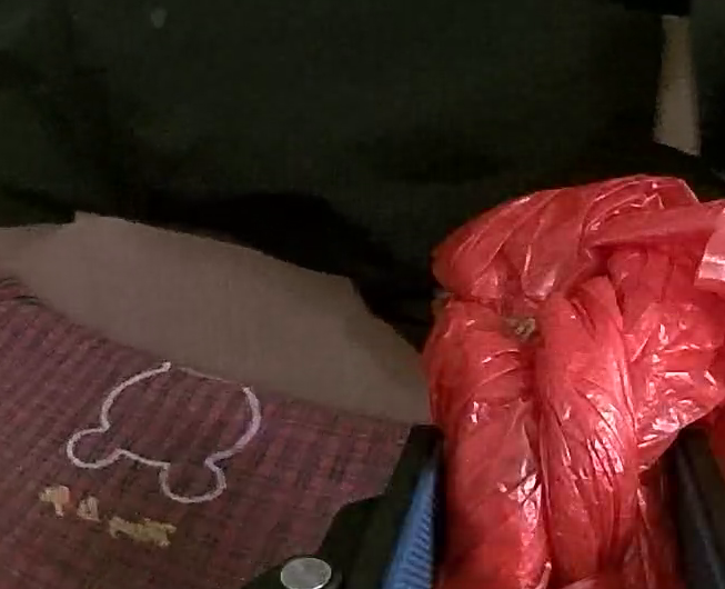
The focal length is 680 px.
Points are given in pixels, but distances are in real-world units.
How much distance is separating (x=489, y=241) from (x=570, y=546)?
5.8 centimetres

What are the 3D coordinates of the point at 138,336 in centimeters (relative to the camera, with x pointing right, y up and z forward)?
(-16.2, -3.0, 46.9)

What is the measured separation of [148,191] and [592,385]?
336 mm

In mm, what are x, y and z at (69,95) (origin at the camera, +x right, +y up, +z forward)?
(-185, 114, 377)

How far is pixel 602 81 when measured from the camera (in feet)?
0.883

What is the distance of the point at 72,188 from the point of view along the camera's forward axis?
42.0 centimetres

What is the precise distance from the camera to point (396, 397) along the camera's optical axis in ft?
1.316

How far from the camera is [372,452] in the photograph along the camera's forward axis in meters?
0.386

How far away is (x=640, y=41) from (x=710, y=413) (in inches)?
8.30

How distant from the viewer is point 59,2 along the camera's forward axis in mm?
362

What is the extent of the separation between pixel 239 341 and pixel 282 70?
182mm

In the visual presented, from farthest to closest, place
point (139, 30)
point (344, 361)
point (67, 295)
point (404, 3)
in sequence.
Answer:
point (67, 295)
point (344, 361)
point (139, 30)
point (404, 3)

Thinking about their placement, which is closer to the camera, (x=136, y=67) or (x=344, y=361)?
(x=136, y=67)

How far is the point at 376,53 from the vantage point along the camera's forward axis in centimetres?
29.8

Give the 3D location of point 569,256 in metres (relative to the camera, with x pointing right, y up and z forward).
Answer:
(0.036, 0.007, 0.114)

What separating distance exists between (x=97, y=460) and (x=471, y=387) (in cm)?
33.3

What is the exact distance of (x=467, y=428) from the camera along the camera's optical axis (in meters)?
0.100

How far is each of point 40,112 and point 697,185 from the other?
0.384 meters

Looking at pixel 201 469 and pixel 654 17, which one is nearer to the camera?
pixel 654 17

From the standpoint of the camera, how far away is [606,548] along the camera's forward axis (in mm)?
90

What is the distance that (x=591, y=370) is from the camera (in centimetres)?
9.6

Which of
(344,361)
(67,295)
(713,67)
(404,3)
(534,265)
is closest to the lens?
(534,265)
